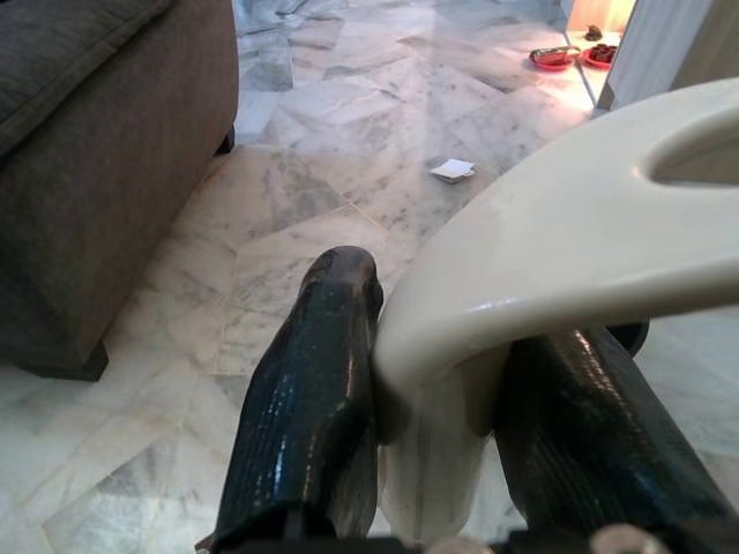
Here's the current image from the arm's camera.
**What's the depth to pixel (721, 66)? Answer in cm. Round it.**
From where the picture was taken, pixel (721, 66) is about 105 cm away.

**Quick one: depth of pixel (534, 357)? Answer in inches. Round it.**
From the lens, pixel (534, 357) is about 3 in away.

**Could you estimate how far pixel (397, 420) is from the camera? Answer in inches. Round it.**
In camera coordinates, pixel (397, 420) has a depth of 3 in.

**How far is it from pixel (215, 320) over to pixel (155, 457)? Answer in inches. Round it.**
The vector from pixel (215, 320) to pixel (155, 457) has a length of 11 in.

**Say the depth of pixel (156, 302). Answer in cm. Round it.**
Pixel (156, 302) sits 99 cm from the camera.

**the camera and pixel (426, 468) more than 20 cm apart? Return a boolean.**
False

